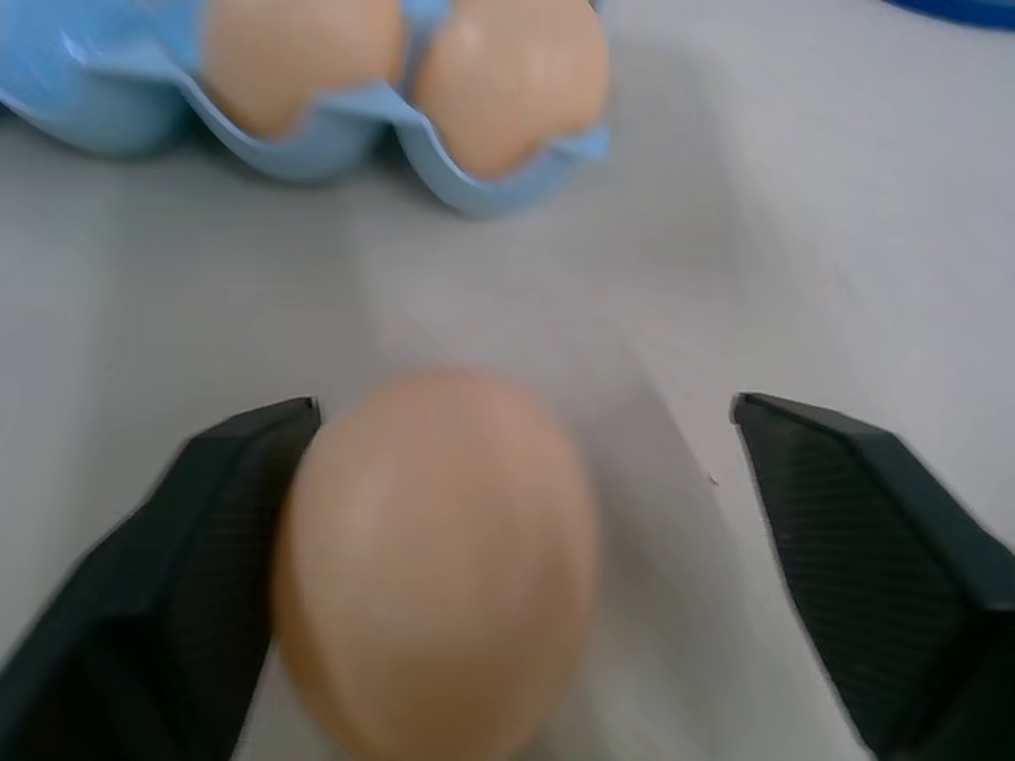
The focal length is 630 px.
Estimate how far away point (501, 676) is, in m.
0.07
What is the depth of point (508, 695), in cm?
7.1
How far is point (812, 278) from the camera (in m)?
0.15
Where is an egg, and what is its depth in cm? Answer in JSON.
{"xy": [435, 585], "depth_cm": 7.1}
